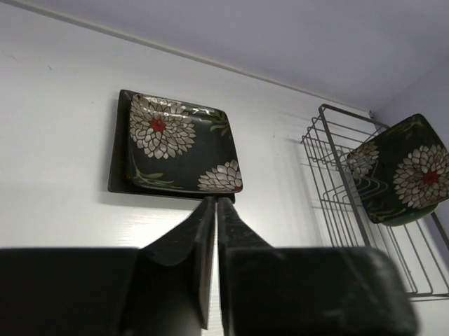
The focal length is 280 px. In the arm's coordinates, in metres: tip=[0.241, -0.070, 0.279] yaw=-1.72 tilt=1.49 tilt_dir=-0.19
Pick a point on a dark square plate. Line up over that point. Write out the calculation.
Dark square plate: at (116, 150)
Where the gripper would land: (133, 288)
Gap right in the picture ≈ -0.063 m
Gap up in the picture ≈ 0.185 m
Picture right, in the arm's axes = (cos(yaw), sin(yaw)) = (cos(-1.72), sin(-1.72)) = (-0.149, -0.989)
Picture up, in the arm's axes = (-sin(yaw), cos(yaw)) = (0.989, -0.149)
Move = gap right × picture right + gap up × picture up = -0.063 × (-0.149, -0.989) + 0.185 × (0.989, -0.149) = (0.192, 0.035) m
Target = tip + move = (0.241, -0.070) + (0.192, 0.035) = (0.433, -0.035) m
Distance to move = √(0.192² + 0.035²) = 0.195 m
Lined up before moving (within 0.02 m)? 0.195 ≥ 0.02, so no
